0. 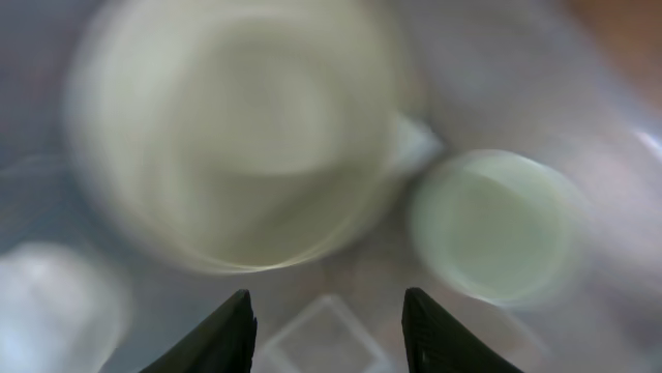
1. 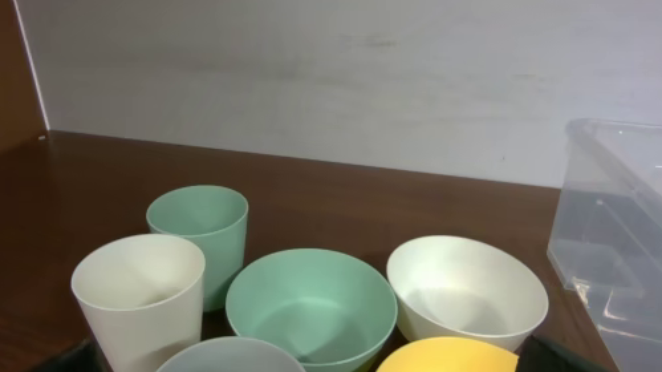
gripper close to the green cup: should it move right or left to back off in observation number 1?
right
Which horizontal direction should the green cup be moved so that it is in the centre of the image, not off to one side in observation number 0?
left
